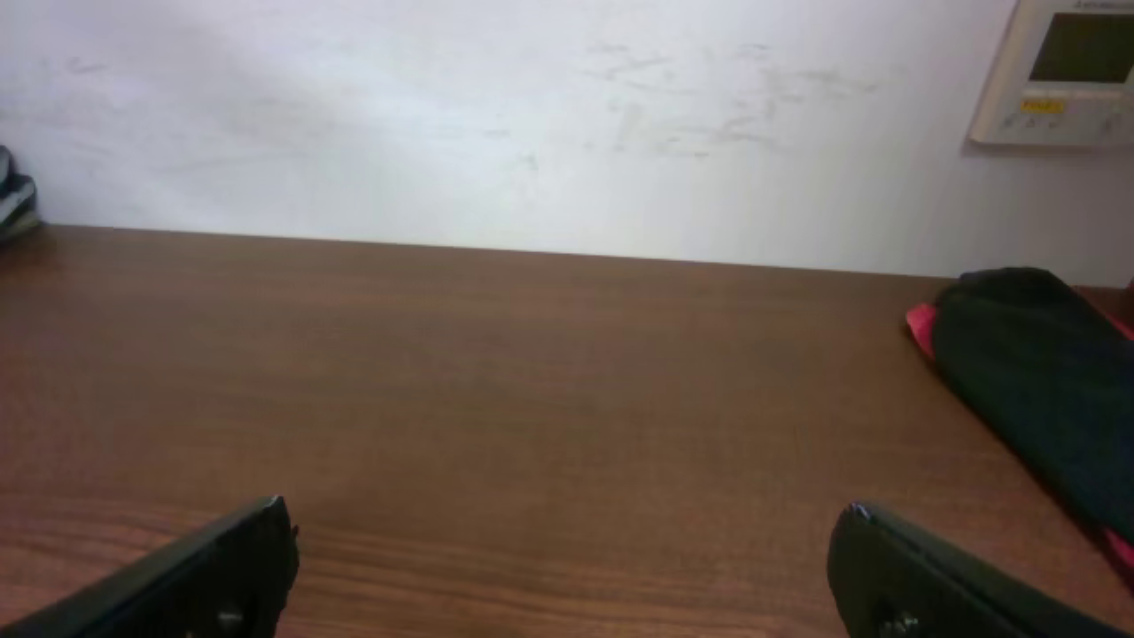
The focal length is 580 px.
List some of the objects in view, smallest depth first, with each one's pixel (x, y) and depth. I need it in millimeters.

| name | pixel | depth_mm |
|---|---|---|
| black and red cloth | [1051, 374] | 412 |
| white wall thermostat | [1062, 75] | 490 |

